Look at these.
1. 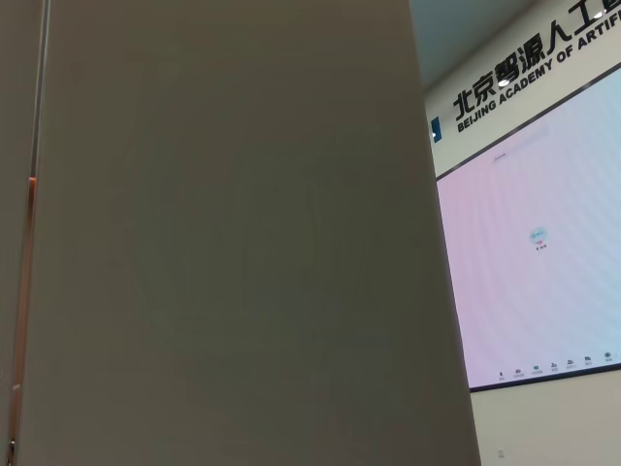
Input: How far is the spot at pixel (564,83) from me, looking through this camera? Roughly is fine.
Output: approx. 4.8 metres
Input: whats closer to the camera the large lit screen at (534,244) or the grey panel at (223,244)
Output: the grey panel
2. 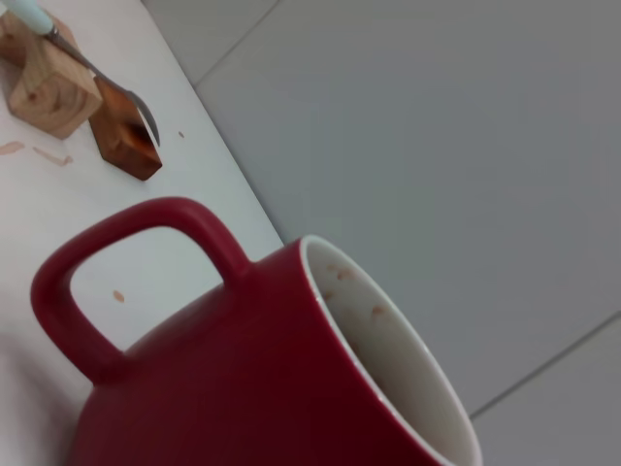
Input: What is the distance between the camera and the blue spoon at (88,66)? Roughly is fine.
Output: approx. 0.3 metres
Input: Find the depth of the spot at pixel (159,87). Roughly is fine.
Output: approx. 0.5 metres
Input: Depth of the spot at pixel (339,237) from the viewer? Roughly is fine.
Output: approx. 0.5 metres
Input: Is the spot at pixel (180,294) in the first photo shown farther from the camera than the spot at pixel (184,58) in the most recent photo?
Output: no
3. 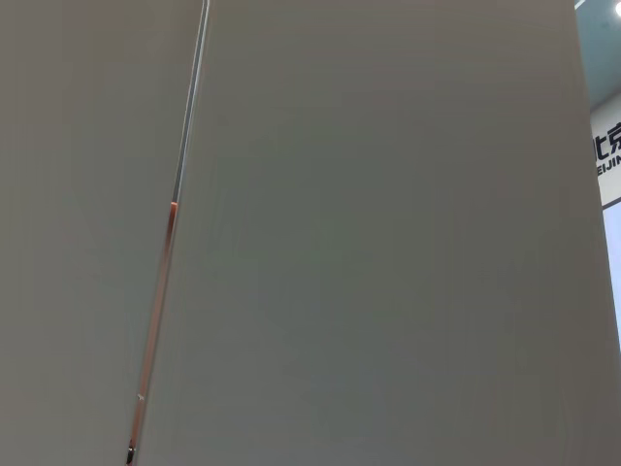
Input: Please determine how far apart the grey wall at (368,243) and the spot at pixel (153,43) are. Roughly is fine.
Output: approx. 0.2 metres
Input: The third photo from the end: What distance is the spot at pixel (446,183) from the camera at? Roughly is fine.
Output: approx. 6.0 metres
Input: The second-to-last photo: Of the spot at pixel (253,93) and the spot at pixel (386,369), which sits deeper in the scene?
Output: the spot at pixel (253,93)
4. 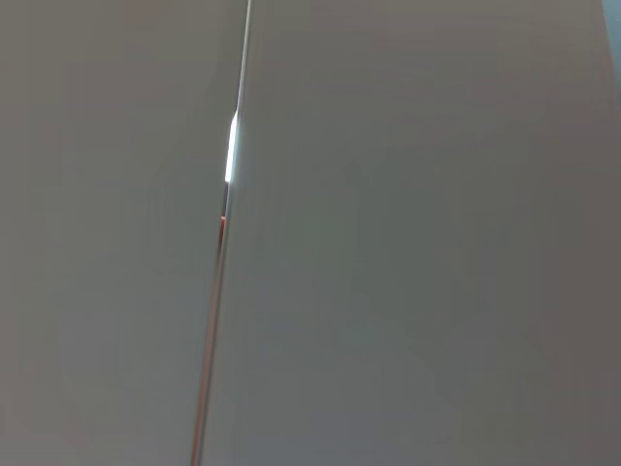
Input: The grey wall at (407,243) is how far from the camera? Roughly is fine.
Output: approx. 0.5 metres
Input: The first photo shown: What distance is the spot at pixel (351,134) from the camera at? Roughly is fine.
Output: approx. 0.6 metres
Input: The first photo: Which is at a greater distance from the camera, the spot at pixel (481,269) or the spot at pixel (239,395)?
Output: the spot at pixel (481,269)
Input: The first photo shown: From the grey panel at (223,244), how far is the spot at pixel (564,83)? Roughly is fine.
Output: approx. 4.9 metres
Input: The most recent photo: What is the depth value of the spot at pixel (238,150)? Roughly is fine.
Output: approx. 0.5 metres
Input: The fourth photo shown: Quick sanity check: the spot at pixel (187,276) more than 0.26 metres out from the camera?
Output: yes
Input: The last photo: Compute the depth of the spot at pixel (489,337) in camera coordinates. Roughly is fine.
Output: approx. 0.5 metres
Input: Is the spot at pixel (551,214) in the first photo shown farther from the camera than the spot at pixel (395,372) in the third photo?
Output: yes
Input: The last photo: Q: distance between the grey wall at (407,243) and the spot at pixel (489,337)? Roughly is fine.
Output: approx. 0.1 metres
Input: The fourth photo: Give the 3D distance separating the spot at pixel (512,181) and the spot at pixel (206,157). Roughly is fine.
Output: approx. 0.3 metres
